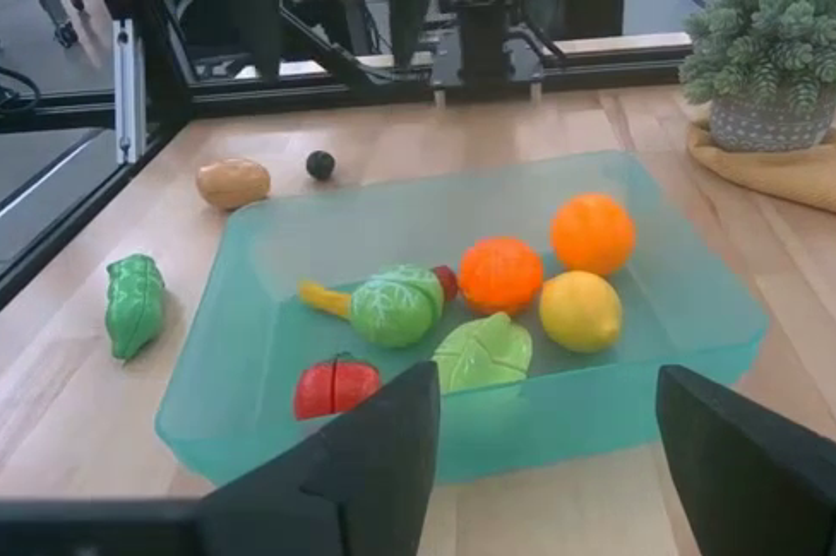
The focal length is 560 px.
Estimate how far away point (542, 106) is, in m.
0.60
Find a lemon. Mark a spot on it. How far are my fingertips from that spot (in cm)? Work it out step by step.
Where the fingertips would meet: pixel (554, 397), depth ≈ 10.9 cm
Lemon: pixel (579, 300), depth ≈ 29.5 cm
Forward = object depth - fingertip depth = 29.5 - 10.9 = 18.6 cm
Right of the fingertips ≈ 3.2 cm
Down from the fingertips ≈ -2.0 cm
Distance = √(forward² + right² + down²) = √(18.6² + 3.2² + (-2.0)²) = 19.0 cm
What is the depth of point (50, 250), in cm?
44.1
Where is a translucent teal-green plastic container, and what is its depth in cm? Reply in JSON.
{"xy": [324, 238], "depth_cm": 36.1}
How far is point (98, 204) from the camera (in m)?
0.50
